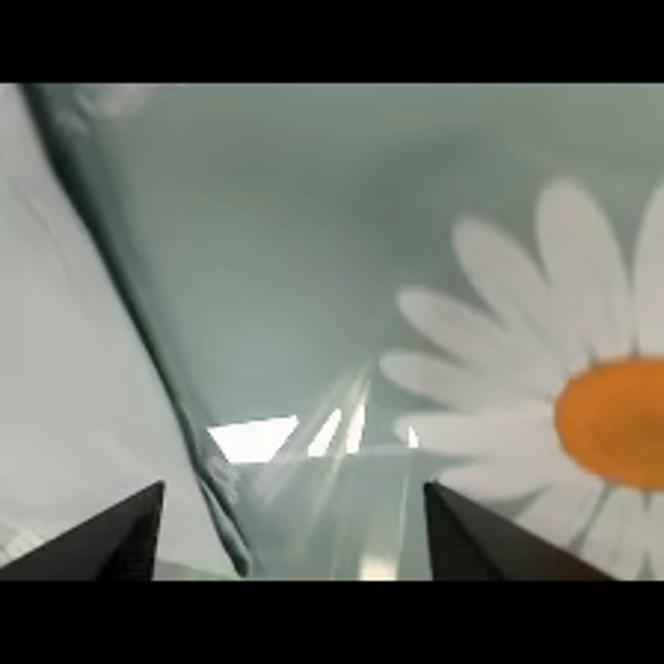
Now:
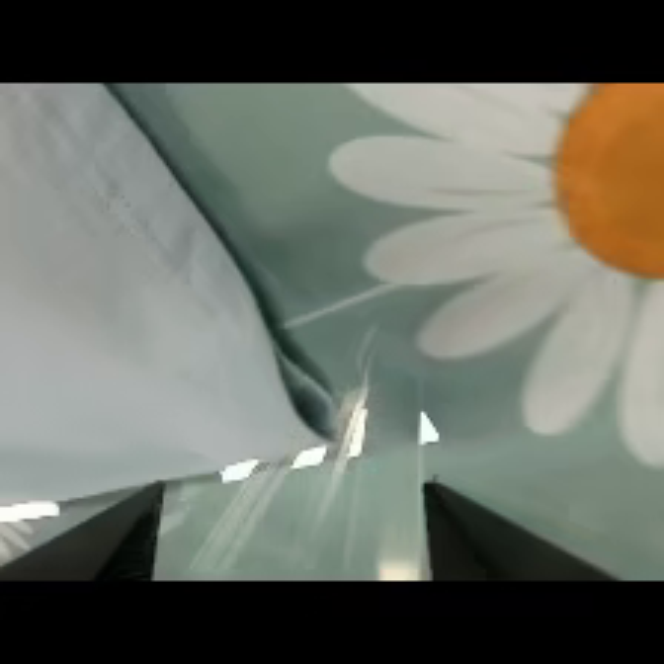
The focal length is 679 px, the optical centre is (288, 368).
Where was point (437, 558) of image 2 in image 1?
on the gripper
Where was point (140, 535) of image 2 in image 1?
on the gripper
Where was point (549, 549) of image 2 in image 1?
on the gripper
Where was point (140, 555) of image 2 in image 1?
on the gripper
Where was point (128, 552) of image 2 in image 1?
on the gripper
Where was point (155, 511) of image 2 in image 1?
on the gripper
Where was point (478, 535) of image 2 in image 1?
on the gripper
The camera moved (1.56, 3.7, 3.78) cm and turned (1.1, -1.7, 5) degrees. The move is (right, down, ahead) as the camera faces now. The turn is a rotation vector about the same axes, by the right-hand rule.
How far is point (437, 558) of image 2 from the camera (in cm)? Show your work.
Match in image 1: it moves with the camera, so can't triangulate
Depth ≈ 18.4 cm
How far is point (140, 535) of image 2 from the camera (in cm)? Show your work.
Match in image 1: it moves with the camera, so can't triangulate
Depth ≈ 17.1 cm
